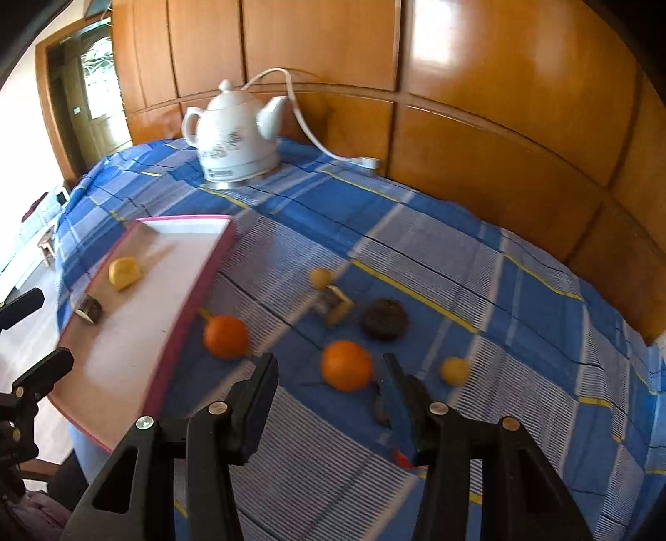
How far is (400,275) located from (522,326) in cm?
16.6

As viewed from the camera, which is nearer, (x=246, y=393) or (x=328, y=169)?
(x=246, y=393)

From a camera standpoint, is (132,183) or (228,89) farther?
(132,183)

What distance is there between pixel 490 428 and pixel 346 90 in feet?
1.665

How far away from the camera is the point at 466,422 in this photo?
0.067 meters

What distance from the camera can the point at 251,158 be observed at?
375 mm

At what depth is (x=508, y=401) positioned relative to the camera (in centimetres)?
18.8

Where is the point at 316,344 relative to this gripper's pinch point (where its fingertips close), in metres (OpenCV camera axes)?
(-0.011, 0.012, 0.102)

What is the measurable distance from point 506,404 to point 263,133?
0.496m

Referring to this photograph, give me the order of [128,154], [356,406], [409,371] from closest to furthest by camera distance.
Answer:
1. [356,406]
2. [409,371]
3. [128,154]

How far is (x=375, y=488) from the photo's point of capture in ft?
0.494

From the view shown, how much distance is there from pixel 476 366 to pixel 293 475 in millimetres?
194

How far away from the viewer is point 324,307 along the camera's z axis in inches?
8.91

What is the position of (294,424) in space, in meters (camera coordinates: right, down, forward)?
(-0.027, 0.107, 0.184)

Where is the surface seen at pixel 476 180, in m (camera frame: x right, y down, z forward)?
(0.248, -0.184, 0.344)

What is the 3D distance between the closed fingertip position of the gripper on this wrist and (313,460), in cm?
10.2

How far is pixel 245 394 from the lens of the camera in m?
0.085

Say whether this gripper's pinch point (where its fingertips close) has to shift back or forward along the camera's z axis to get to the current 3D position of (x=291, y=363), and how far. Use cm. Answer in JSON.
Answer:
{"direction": "forward", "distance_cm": 8.9}

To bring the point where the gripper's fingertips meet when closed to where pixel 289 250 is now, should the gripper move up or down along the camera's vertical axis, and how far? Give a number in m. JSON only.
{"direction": "up", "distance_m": 0.085}

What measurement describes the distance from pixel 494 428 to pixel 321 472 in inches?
5.73

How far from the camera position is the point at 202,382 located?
19.9 centimetres

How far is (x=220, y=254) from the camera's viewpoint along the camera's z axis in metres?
0.283

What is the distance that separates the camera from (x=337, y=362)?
189 millimetres

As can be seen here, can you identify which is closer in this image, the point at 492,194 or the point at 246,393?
the point at 246,393

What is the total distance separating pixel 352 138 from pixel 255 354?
42.3cm

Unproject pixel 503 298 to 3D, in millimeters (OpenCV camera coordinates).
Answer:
(217, 9, 262)

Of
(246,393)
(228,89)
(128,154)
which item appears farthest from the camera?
(128,154)
